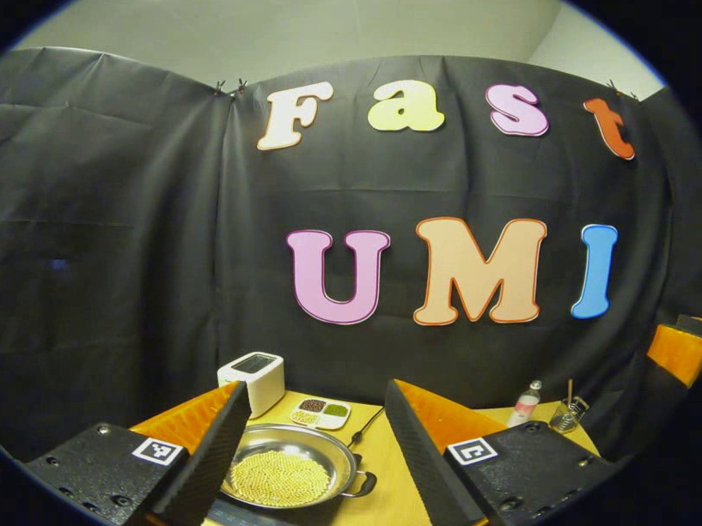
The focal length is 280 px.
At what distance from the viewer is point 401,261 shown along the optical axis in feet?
2.328

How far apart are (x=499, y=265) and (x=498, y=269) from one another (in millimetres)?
12

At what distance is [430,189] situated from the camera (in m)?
0.691

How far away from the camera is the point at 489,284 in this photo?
635 mm

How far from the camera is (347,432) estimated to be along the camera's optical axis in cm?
59.8

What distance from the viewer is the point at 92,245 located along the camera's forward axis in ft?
1.623

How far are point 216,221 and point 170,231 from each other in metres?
0.175

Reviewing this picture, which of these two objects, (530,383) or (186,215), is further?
(186,215)

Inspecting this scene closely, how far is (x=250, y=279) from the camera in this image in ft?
2.775

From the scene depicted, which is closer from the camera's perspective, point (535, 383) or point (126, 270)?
point (535, 383)

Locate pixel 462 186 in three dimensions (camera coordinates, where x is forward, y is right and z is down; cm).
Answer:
(67.2, 30.5, -23.1)

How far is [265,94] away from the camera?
32.70 inches

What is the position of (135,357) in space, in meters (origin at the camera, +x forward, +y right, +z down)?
(0.593, -0.642, 0.330)

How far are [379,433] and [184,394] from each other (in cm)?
68.7

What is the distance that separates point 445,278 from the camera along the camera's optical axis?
0.668 m

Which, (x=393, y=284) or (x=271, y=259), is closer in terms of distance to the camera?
(x=393, y=284)

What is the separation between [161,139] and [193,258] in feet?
1.632
